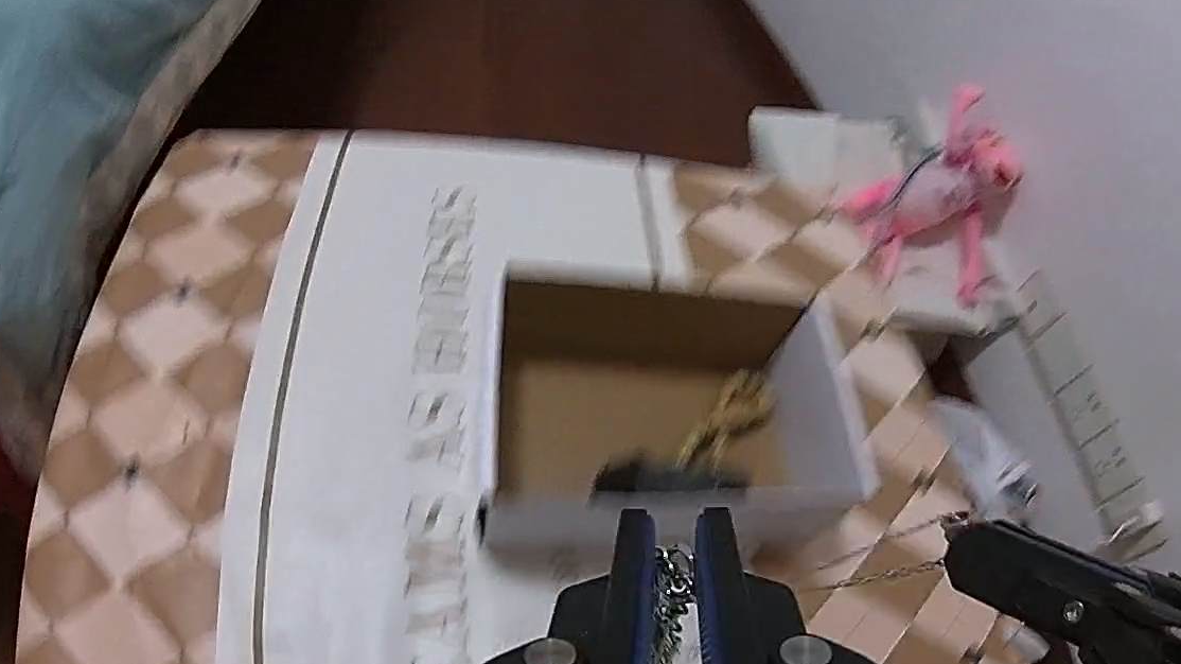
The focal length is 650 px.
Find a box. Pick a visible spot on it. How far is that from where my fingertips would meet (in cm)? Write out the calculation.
Where the fingertips would meet: pixel (667, 528), depth ≈ 13.1 cm
Box: pixel (601, 370), depth ≈ 37.7 cm
Forward = object depth - fingertip depth = 37.7 - 13.1 = 24.6 cm
Right of the fingertips ≈ -3.9 cm
Down from the fingertips ≈ -2.8 cm
Total distance = √(forward² + right² + down²) = √(24.6² + (-3.9)² + (-2.8)²) = 25.1 cm
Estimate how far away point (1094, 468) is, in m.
0.775
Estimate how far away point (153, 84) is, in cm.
39.8
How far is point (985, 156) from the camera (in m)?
0.848
